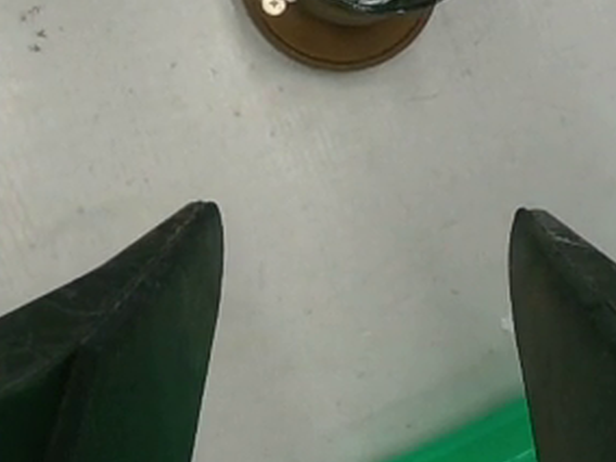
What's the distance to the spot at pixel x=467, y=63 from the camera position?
It's roughly 17 inches from the lens.
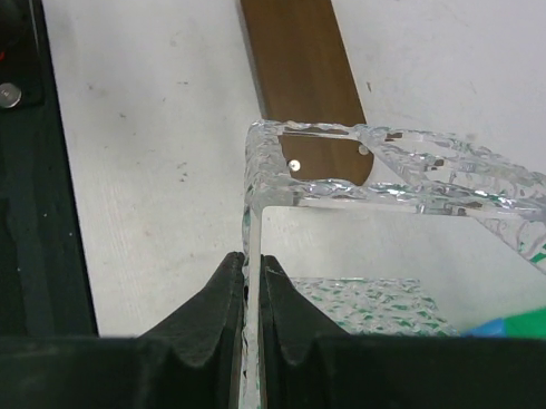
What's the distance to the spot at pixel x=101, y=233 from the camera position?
It's roughly 18 inches from the lens.
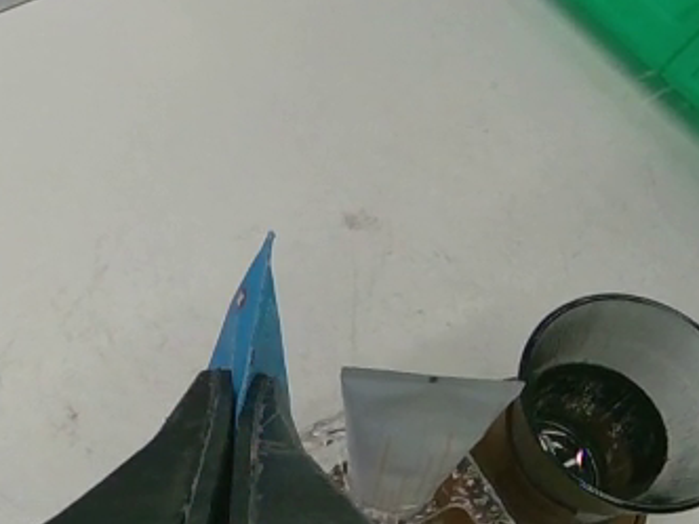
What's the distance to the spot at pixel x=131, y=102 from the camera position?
It's roughly 20 inches from the lens.
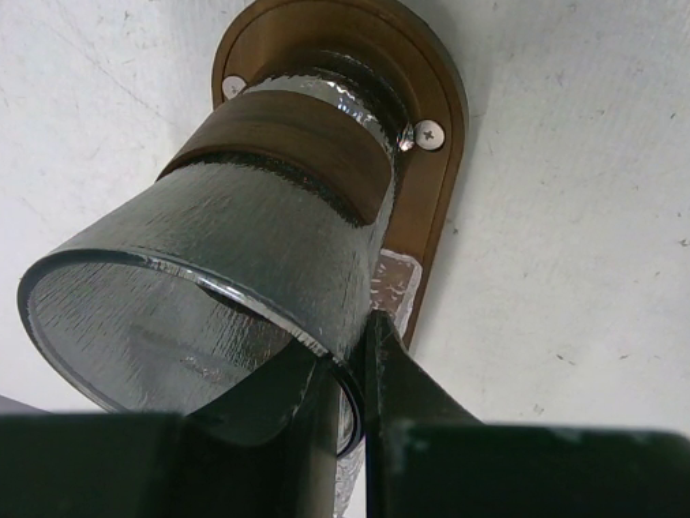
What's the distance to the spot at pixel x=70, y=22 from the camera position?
It's roughly 10 inches from the lens.
